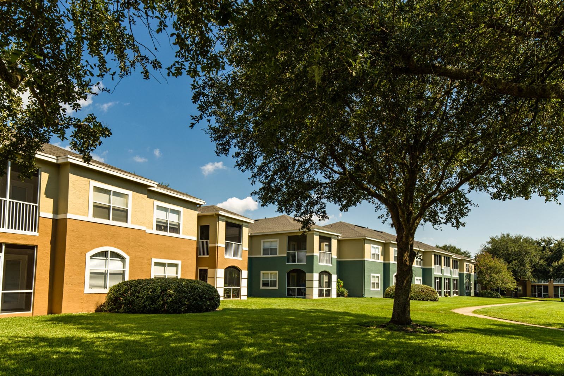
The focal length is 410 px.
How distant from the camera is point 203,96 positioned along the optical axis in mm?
9719

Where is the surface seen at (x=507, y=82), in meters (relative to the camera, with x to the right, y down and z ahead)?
(4.17, -1.95, 7.54)

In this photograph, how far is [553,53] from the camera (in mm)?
8359

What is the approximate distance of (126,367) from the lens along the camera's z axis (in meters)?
7.37

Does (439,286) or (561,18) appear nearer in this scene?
(561,18)

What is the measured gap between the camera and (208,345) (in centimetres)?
953

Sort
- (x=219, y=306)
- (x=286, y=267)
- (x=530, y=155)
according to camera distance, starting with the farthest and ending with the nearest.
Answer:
(x=286, y=267), (x=219, y=306), (x=530, y=155)

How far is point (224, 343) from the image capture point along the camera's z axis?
9.89 meters

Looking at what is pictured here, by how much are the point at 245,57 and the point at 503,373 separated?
27.3 feet

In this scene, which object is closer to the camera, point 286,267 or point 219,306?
point 219,306

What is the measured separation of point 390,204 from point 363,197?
5.82 ft

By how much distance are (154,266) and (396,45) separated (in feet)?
58.0

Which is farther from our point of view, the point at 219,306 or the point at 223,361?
the point at 219,306

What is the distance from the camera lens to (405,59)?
7812 millimetres

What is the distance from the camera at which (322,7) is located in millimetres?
6445

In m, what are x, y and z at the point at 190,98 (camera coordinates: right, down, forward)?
(-2.27, -2.21, 10.09)

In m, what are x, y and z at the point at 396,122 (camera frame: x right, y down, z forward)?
(2.85, -1.62, 10.12)

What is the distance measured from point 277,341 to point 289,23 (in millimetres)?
7630

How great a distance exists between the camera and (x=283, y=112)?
25.5 feet

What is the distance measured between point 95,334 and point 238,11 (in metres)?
9.02

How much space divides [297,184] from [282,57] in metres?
6.52

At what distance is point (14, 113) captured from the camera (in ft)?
30.9

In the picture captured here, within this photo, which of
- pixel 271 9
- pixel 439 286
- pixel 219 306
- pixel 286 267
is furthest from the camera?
pixel 439 286
